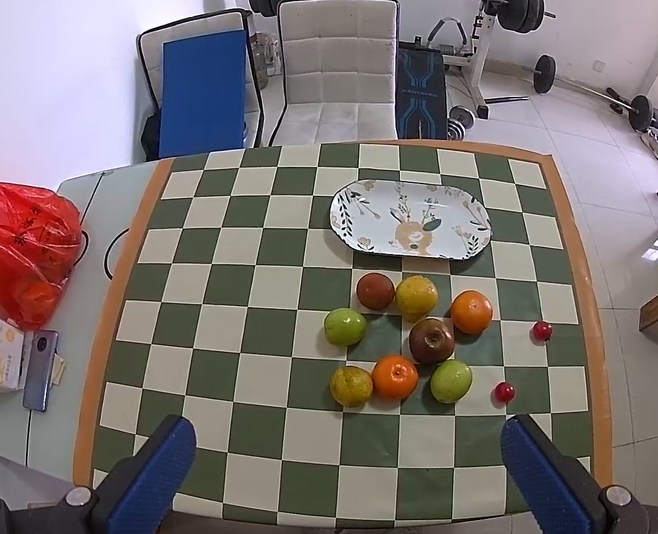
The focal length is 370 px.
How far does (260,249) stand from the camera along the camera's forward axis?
63.8 cm

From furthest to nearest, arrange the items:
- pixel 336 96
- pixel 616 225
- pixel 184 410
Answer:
pixel 616 225 → pixel 336 96 → pixel 184 410

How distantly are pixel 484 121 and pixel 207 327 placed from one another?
1976mm

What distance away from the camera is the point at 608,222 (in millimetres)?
1535

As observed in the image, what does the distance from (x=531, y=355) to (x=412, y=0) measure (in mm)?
2214

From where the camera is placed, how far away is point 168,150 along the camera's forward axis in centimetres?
115.4

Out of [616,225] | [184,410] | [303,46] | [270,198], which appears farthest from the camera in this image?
[616,225]

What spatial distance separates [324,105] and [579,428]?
1296 mm

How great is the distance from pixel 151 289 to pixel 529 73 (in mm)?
2774

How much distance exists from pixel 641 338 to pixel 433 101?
1543mm

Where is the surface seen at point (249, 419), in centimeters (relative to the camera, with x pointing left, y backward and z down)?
(11.8, -49.6, 21.8)

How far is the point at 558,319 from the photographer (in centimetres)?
54.0

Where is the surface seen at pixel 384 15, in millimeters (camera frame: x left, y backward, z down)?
(-171, -1023, -848)

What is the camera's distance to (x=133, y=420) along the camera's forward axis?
19.64 inches

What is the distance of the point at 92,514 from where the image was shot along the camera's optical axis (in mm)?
59

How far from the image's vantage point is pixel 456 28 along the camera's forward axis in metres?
1.89

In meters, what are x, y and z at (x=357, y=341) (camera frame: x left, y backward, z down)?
(-0.043, -0.545, 0.112)

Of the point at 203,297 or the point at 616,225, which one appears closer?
the point at 203,297

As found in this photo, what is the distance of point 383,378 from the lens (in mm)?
471

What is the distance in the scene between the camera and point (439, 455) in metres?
0.45

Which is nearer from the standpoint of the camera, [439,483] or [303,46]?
[439,483]

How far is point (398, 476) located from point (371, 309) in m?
0.25
